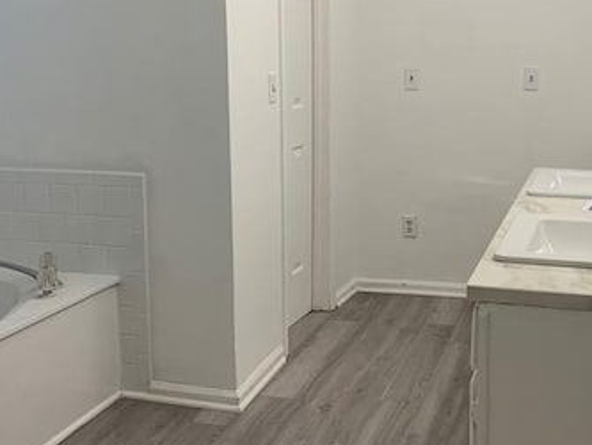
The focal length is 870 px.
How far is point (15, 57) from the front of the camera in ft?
10.8

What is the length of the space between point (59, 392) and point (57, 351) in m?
0.14

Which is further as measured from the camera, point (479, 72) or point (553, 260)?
point (479, 72)

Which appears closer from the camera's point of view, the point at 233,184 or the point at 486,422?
the point at 486,422

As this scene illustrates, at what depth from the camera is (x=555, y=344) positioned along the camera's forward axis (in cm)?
178

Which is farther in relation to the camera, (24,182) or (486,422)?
(24,182)

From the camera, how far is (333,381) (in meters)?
3.41

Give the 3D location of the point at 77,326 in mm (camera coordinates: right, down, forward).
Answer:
(-730, 348, 3061)

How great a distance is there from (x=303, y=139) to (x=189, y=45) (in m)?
1.14

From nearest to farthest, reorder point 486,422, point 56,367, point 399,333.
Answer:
point 486,422, point 56,367, point 399,333

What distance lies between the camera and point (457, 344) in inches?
149

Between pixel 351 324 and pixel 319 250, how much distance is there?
0.41 m

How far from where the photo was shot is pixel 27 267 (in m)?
3.29

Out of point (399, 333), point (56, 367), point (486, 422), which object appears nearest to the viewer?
point (486, 422)

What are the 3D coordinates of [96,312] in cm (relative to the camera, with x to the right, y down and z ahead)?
(-69, 31, 316)

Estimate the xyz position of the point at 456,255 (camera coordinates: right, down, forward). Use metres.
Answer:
(0.82, 0.17, 4.43)

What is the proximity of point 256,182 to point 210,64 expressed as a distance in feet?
1.64

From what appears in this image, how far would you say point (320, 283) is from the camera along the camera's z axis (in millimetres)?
4294

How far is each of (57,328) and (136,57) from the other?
0.95 meters

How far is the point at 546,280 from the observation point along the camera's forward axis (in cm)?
184

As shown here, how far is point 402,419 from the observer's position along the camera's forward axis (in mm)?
3060

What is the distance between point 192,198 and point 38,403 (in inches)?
32.3

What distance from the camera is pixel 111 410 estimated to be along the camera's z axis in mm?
3230
